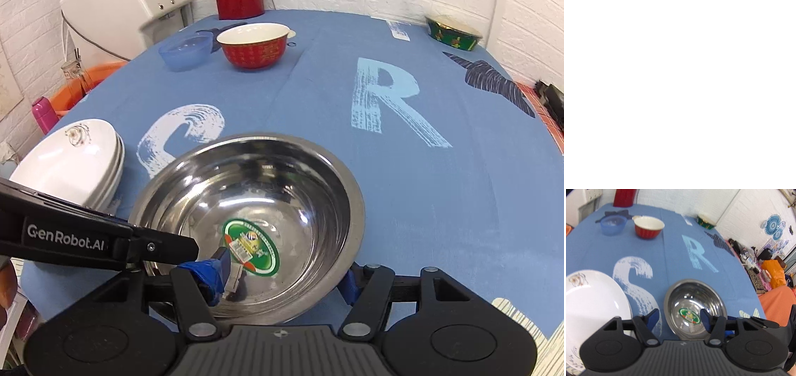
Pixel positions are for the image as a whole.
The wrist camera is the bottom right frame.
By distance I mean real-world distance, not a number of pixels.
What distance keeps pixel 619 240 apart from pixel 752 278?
89.9cm

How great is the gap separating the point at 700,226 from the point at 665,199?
327 mm

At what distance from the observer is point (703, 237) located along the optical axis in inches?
21.04

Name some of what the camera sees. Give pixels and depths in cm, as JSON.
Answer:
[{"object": "steel bowl", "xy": [695, 298], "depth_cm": 26.3}, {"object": "blue tablecloth", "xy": [666, 249], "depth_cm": 34.4}]

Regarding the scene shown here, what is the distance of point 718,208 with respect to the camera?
67.4cm

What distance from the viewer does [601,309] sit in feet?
0.51

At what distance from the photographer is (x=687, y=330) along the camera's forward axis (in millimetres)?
218

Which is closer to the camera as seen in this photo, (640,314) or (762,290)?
(640,314)

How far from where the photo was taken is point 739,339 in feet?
0.19

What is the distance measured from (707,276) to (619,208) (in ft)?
2.03

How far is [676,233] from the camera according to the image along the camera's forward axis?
44.3 cm

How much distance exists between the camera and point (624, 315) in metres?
0.16

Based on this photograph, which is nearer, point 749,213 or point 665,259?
point 665,259

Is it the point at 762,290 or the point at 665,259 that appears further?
the point at 762,290

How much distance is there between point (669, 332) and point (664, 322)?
0.02 m

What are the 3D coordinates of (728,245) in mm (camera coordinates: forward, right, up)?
(651, 294, 264)

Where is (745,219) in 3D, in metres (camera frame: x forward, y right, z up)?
(0.768, 0.577, 0.623)

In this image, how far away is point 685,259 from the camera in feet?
1.16
